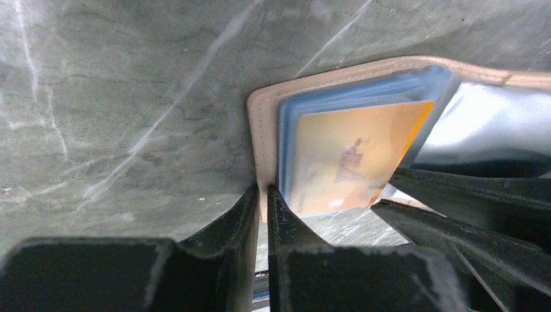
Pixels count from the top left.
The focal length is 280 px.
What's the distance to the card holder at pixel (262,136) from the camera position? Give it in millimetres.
118

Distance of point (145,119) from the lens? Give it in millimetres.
93

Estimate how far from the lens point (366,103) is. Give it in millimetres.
114

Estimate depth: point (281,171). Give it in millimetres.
137

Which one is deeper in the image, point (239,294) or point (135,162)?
point (135,162)

